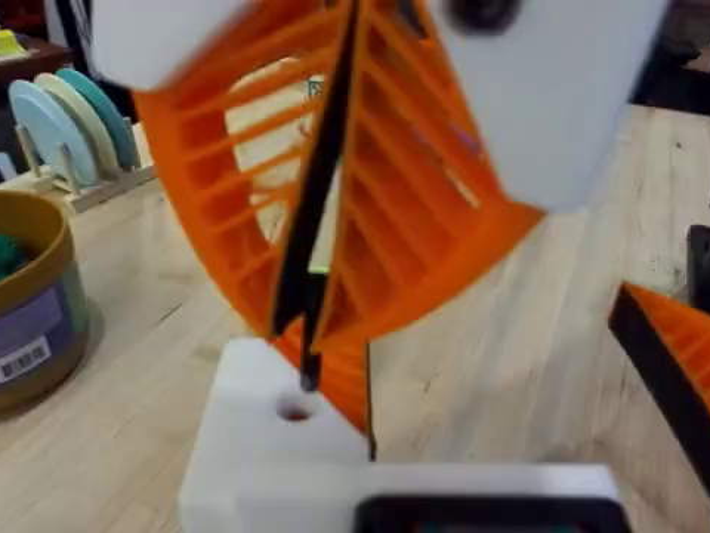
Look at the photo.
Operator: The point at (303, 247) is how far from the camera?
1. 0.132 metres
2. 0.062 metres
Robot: 1
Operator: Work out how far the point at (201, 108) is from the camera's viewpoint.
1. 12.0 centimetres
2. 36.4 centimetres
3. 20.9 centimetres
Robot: 1
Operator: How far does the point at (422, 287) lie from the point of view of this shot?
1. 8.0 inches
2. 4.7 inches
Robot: 2
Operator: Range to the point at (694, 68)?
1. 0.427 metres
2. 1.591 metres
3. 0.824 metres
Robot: 2
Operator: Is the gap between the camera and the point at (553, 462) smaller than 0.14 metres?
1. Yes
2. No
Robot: 2
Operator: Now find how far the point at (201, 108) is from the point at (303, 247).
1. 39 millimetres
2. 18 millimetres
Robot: 1
